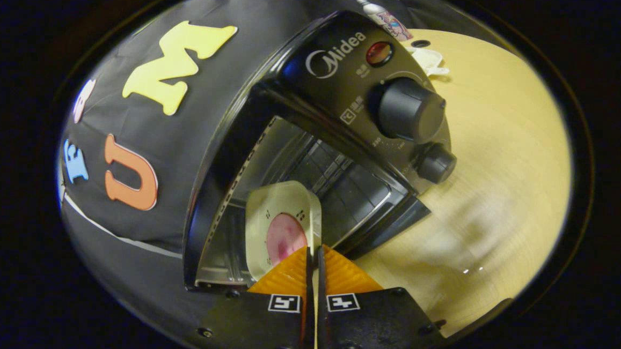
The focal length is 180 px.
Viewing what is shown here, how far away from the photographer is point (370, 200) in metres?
0.184

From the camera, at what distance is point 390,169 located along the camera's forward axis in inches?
4.04

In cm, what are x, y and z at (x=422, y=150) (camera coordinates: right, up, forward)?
(8.1, 2.1, 10.5)

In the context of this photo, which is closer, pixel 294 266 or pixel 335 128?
pixel 335 128

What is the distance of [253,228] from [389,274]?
0.195 metres

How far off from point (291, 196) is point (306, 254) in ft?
0.244

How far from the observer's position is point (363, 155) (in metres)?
0.087

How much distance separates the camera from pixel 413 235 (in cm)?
16.6

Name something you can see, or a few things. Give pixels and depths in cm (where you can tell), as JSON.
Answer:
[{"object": "black electric oven", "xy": [343, 64], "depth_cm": 5.1}, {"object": "pale plate", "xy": [284, 207], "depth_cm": 18.7}, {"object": "wire rack", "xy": [343, 182]}]

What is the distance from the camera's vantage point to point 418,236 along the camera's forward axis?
160 mm

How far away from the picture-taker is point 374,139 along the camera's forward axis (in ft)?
0.261

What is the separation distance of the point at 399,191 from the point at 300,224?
0.356 ft

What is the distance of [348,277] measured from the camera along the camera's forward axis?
88mm

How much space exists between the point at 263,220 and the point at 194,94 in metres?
0.442

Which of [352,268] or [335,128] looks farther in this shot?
[352,268]

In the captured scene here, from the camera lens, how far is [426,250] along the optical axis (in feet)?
0.475

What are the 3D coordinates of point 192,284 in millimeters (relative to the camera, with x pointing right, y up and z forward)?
(-156, -161, 139)

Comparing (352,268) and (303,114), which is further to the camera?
(352,268)
